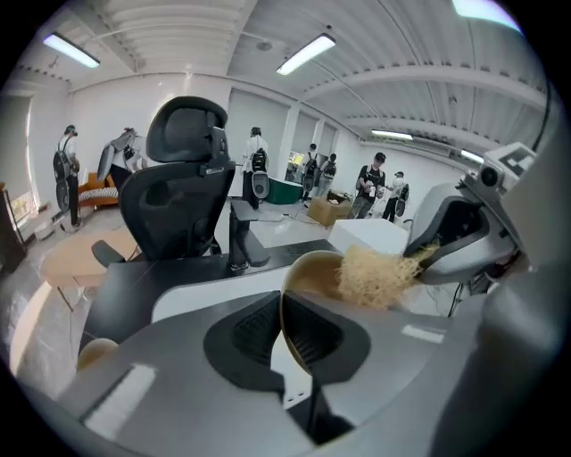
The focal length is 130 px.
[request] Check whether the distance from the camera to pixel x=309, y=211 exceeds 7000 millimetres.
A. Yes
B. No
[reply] B. No
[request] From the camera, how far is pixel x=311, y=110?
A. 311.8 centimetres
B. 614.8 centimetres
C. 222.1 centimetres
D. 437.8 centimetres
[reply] A. 311.8 centimetres
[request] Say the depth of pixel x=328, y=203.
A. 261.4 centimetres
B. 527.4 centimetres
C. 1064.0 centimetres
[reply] A. 261.4 centimetres
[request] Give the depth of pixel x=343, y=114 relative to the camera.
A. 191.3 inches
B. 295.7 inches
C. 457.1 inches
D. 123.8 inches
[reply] D. 123.8 inches
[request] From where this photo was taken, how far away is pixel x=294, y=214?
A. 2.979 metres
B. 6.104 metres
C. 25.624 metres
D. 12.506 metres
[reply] A. 2.979 metres
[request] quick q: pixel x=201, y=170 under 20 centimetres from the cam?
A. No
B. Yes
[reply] A. No
